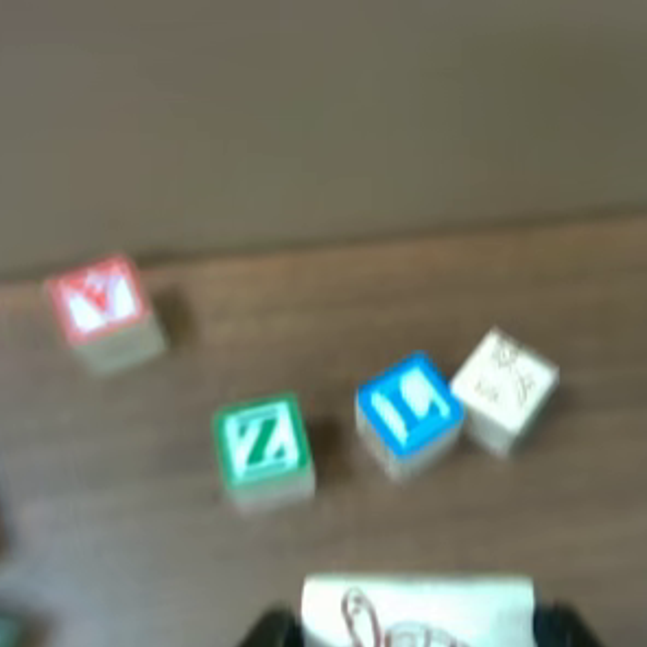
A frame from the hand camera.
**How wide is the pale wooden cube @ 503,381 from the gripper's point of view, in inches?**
About 1.3 inches.

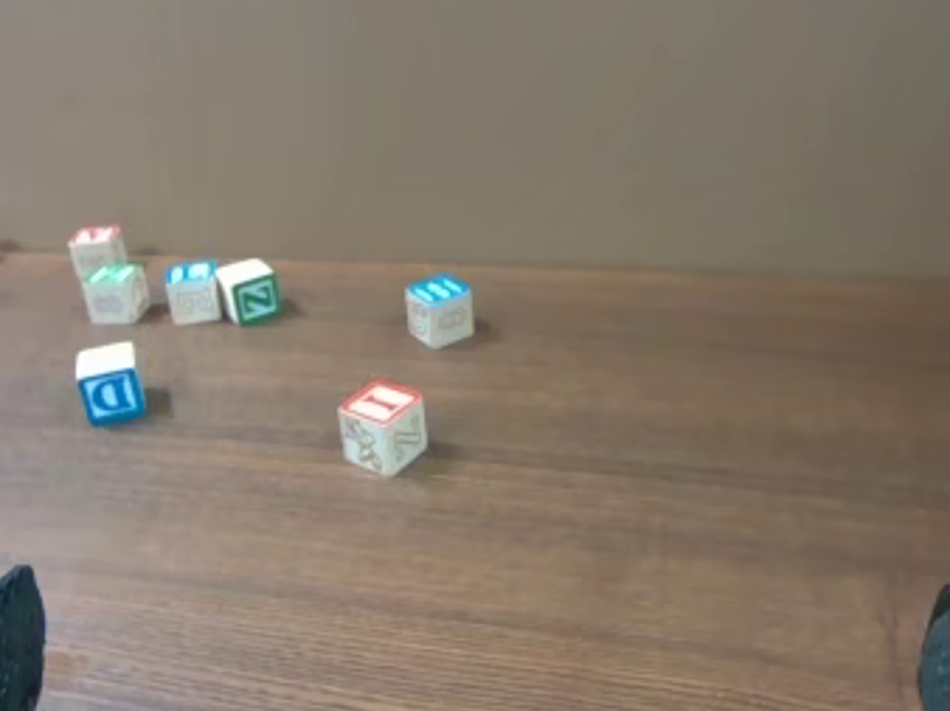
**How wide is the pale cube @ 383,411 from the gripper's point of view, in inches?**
About 1.5 inches.

